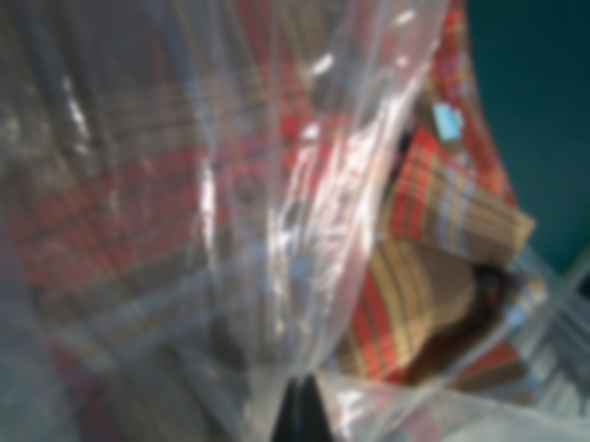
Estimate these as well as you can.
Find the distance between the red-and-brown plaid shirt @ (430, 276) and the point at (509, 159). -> approx. 5.0 inches
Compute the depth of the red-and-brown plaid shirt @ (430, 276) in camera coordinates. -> approx. 5.0 inches
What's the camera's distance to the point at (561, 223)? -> approx. 8.1 inches
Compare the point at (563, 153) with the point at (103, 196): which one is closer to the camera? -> the point at (103, 196)
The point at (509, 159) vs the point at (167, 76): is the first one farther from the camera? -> yes
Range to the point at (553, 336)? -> approx. 7.7 inches
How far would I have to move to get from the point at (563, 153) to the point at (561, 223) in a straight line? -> approx. 2.2 inches
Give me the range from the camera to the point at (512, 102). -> approx. 7.2 inches
